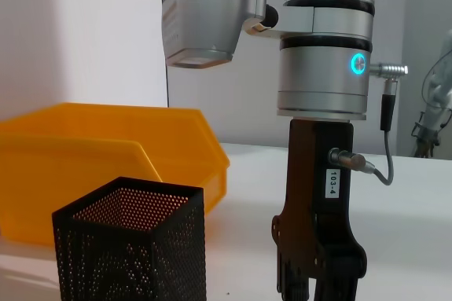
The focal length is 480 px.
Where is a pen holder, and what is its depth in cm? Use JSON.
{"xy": [129, 256], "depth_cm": 28.3}
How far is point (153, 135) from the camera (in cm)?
55.4
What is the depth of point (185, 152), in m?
0.547
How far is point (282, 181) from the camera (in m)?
0.655
